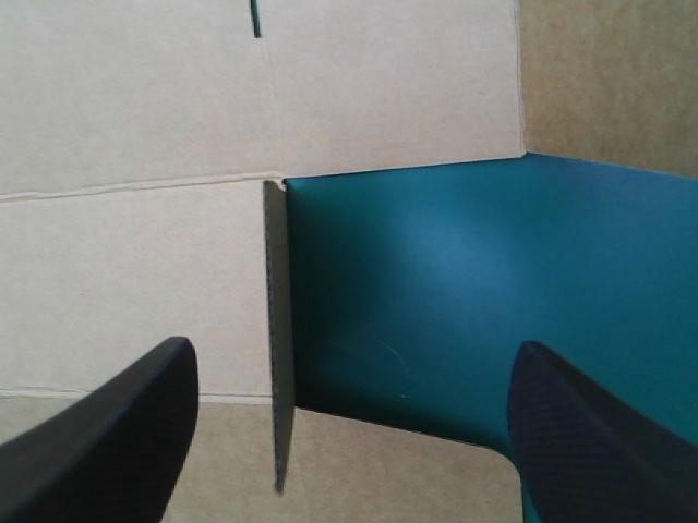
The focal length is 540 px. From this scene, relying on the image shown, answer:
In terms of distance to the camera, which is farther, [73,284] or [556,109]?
[73,284]

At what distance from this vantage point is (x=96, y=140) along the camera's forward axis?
25.4cm

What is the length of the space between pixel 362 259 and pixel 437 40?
9.3 cm

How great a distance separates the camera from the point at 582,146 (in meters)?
0.20

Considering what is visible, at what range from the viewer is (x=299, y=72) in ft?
0.72

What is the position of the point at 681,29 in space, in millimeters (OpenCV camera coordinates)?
(115, -71, 188)

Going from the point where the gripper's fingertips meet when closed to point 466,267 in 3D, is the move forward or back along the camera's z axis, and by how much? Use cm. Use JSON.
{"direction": "forward", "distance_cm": 9.9}

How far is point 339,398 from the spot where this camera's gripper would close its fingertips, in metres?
0.13

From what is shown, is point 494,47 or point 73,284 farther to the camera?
point 73,284

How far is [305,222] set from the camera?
9.28 inches

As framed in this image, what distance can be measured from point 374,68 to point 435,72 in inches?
0.94

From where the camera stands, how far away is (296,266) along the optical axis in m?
0.24

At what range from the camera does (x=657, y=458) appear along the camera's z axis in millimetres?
76

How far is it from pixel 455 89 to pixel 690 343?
5.13 inches

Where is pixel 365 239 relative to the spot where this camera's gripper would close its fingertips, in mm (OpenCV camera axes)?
(7, -31, 107)

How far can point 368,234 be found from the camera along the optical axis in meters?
0.23

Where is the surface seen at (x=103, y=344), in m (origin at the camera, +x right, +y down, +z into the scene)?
(-0.127, 0.057, 0.284)

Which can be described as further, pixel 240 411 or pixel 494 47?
pixel 240 411

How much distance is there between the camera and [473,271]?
221 millimetres

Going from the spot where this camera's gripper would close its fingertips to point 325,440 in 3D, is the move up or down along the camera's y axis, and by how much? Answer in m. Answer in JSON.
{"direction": "down", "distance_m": 0.065}

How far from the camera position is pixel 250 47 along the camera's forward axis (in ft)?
0.73

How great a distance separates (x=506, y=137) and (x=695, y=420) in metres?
0.13

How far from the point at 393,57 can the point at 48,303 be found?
0.719ft

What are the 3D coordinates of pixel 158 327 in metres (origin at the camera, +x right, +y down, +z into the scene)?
(-0.094, 0.046, 0.270)

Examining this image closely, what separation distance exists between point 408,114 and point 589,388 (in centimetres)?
13.9
